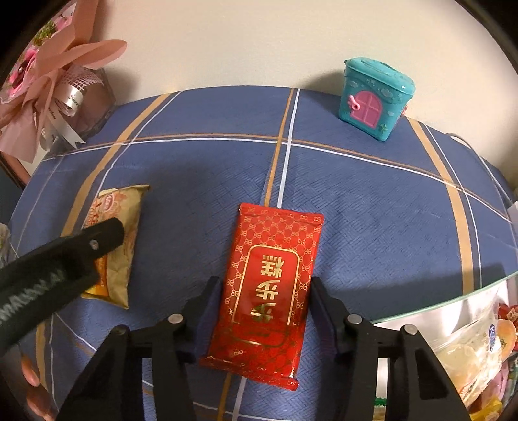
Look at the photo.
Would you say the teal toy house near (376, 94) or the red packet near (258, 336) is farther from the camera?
the teal toy house
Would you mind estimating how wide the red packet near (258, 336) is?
about 2.0 inches
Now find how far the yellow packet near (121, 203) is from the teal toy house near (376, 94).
about 10.1 inches
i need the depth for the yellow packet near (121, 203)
about 4.7 inches
